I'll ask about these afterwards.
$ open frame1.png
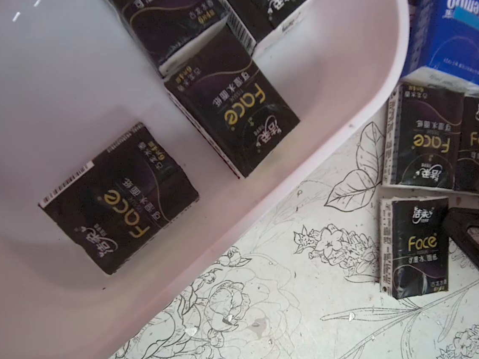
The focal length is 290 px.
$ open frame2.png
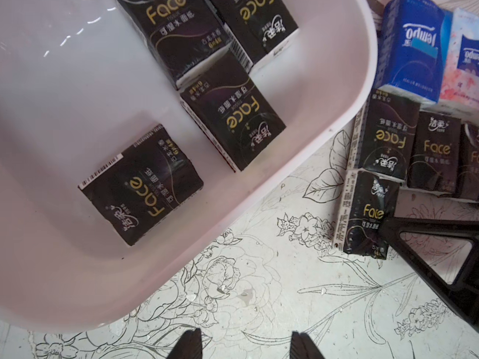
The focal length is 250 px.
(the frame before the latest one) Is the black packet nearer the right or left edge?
left
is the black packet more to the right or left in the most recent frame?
left
